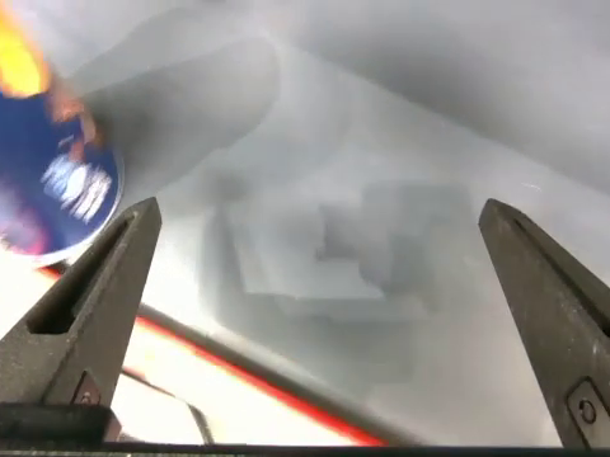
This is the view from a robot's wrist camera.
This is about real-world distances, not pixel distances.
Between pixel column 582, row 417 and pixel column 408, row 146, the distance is 139 millimetres.
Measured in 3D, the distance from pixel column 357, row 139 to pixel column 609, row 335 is 133 millimetres.
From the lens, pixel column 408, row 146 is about 199 millimetres away.
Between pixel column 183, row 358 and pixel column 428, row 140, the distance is 147 millimetres.
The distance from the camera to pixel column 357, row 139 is 197 millimetres.
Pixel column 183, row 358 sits 159 millimetres from the camera.
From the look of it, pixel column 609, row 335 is 84 millimetres from the camera.
